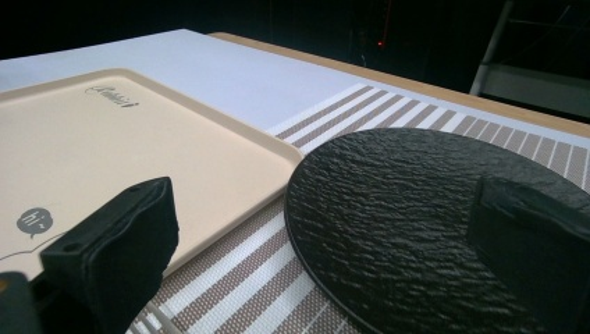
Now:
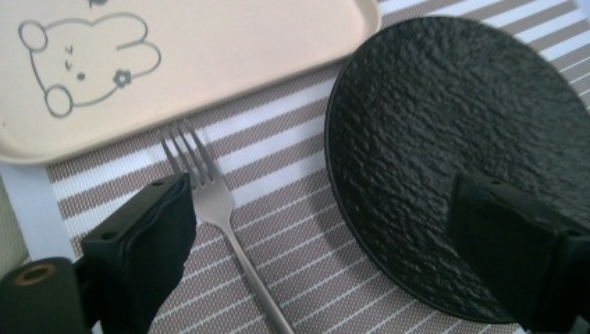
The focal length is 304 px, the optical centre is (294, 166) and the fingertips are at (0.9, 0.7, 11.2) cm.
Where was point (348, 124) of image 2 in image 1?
[313, 232]
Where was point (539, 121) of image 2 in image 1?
[474, 169]
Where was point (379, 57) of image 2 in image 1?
[313, 175]
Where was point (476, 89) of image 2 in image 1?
[408, 169]
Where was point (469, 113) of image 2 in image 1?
[416, 186]
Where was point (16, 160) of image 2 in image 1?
out of view
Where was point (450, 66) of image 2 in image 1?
[375, 162]
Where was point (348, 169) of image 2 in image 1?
[334, 270]
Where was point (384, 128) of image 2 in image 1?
[350, 225]
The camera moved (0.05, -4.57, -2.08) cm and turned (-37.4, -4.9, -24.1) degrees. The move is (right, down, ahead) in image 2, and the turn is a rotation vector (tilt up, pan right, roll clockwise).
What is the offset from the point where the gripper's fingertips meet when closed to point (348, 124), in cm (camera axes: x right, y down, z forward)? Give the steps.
Same point in image 1: (313, 232)
Lens distortion: small
Corrected for the turn = (313, 232) rotated by (37.4, 4.9, 24.1) degrees = (356, 38)
Parallax in y = 38 - 124 = -86 px
Pixels from centre = 38 - 166 = -128 px
Depth = (focal length × move down - pixels from centre × move ahead) / parallax = (304 × (-4.57) - (-128) × (-2.08)) / (-86) = (-1389.28 - 266.24) / (-86) = -1655.52 / (-86) = 19.3 cm
Right of the camera = (x - centre x) × depth / focal length = (348 - 294) × 19.3 / 304 = 3.4 cm
Down from the camera = (y - centre y) × depth / focal length = (124 - 166) × 19.3 / 304 = -2.7 cm
Offset = (right, down, depth) - fingertips = (3.4, -2.7, 19.3) - (0.9, 0.7, 11.2) = (2.5, -3.4, 8.1) cm
Between the fingers? no
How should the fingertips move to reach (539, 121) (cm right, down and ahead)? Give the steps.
Same point in image 1: (474, 169)
Lens distortion: small
Corrected for the turn = (474, 169) rotated by (37.4, 4.9, 24.1) degrees = (566, 48)
Parallax in y = 48 - 121 = -73 px
Pixels from centre = 48 - 166 = -118 px
Depth = (focal length × move down - pixels from centre × move ahead) / parallax = (304 × (-4.57) - (-118) × (-2.08)) / (-73) = (-1389.28 - 245.44) / (-73) = -1634.72 / (-73) = 22.4 cm
Right of the camera ≈ 18.3 cm
Down from the camera ≈ -3.4 cm
Offset = (right, down, depth) - fingertips = (18.3, -3.4, 22.4) - (0.9, 0.7, 11.2) = (17.4, -4.1, 11.2) cm
Between the fingers? no
